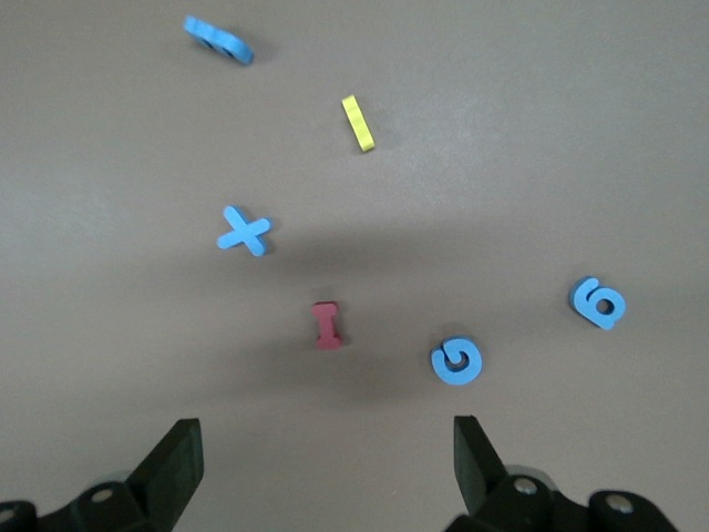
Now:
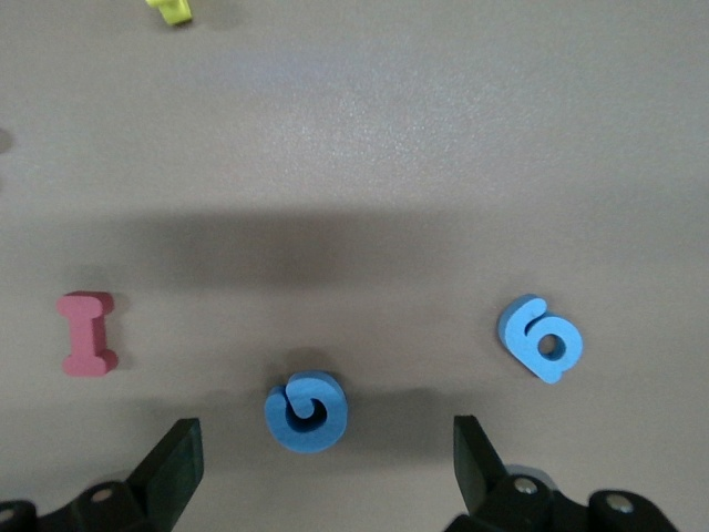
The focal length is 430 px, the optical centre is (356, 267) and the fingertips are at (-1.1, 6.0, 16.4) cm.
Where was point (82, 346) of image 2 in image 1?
[326, 332]
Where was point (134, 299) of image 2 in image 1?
[350, 303]
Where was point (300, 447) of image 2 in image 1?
[455, 381]
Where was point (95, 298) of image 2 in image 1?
[332, 304]
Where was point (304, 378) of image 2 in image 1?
[453, 339]
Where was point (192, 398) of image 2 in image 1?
[387, 358]
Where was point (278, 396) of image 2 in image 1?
[439, 351]
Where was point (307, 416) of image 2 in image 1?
[457, 362]
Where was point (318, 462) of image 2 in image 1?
[467, 390]
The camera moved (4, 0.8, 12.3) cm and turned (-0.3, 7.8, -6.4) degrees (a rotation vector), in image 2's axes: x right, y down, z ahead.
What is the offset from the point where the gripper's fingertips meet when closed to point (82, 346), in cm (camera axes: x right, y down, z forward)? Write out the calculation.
Same point in image 1: (326, 332)
Lens distortion: small
Corrected for the turn = (326, 332) rotated by (0.3, -7.8, 6.4) degrees = (259, 324)
Shift in x = 259 - 82 = 177 px
Pixels from centre = 259 - 356 = -97 px
Depth = (focal length * move right - pixels from centre * move ahead) / shift = (430 * 4 - (-97) * 12.3) / 177 = (1720 - (-1193.1)) / 177 = 2913.1 / 177 = 16.5 cm
Right of the camera: about -10.7 cm
Down from the camera: about 3.0 cm
From the fingertips = (right, down, depth) - fingertips = (-10.7, 3.0, 16.5) - (-1.1, 6.0, 16.4) = (-9.6, -3.0, 0.1) cm
Between the fingers? no
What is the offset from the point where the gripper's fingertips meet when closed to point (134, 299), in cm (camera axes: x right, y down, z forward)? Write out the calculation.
Same point in image 1: (350, 303)
Lens distortion: small
Corrected for the turn = (350, 303) rotated by (0.3, -7.8, 6.4) degrees = (287, 297)
Shift in x = 287 - 134 = 153 px
Pixels from centre = 287 - 356 = -69 px
Depth = (focal length * move right - pixels from centre * move ahead) / shift = (430 * 4 - (-69) * 12.3) / 153 = (1720 - (-848.7)) / 153 = 2568.7 / 153 = 16.8 cm
Right of the camera = (x - centre x) * depth / focal length = (134 - 356) * 16.8 / 430 = -8.7 cm
Down from the camera = (y - centre y) * depth / focal length = (299 - 267) * 16.8 / 430 = 1.3 cm
From the fingertips = (right, down, depth) - fingertips = (-8.7, 1.3, 16.8) - (-1.1, 6.0, 16.4) = (-7.6, -4.7, 0.4) cm
Between the fingers? no
